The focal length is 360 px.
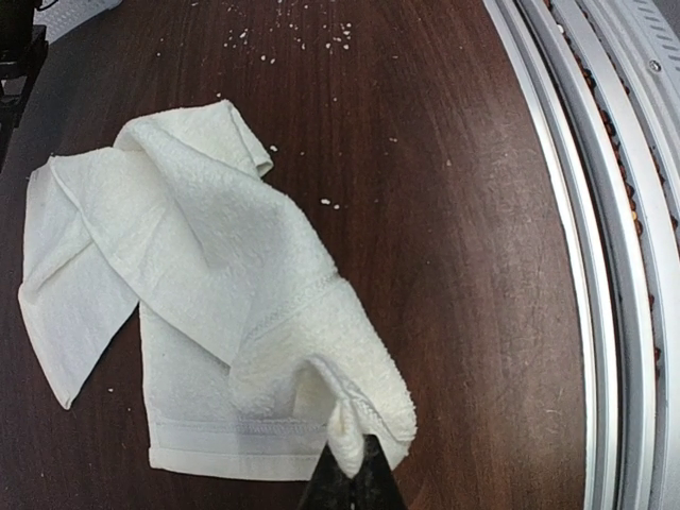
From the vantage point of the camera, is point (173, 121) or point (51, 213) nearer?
point (173, 121)

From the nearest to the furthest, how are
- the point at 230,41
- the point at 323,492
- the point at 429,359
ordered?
1. the point at 323,492
2. the point at 429,359
3. the point at 230,41

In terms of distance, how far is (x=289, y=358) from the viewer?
5.07 inches

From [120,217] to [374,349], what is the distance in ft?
0.640

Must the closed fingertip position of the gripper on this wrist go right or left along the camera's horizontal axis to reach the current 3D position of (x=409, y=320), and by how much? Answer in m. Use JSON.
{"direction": "right", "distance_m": 0.028}

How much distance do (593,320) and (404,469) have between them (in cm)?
12.3

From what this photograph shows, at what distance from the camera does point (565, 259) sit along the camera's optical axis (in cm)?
16.1

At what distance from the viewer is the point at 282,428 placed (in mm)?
171

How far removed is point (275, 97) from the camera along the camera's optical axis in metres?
0.213

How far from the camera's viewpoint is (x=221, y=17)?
24.7cm

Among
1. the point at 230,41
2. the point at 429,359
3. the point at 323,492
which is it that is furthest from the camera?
the point at 230,41

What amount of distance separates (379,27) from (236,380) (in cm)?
23.6

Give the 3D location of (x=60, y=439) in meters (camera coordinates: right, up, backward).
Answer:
(-0.234, -0.140, -0.201)

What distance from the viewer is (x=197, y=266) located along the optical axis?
191 mm

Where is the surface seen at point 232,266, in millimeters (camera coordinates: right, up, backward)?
(-61, 0, -179)

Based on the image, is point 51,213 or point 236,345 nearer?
point 236,345

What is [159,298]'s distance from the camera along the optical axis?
0.194 metres

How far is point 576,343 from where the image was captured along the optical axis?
15.2 centimetres

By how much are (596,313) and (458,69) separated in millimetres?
164

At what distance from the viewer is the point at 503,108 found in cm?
18.3

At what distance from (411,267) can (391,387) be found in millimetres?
70

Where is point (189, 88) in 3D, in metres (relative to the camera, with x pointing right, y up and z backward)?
(-0.122, 0.136, -0.233)

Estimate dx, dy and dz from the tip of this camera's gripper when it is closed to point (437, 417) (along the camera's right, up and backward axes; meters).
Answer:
(0.041, -0.020, -0.066)

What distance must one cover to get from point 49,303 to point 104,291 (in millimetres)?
78

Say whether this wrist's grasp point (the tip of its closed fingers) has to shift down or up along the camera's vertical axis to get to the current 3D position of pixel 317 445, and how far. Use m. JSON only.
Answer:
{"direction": "down", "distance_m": 0.039}

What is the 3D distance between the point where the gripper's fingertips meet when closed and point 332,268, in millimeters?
74
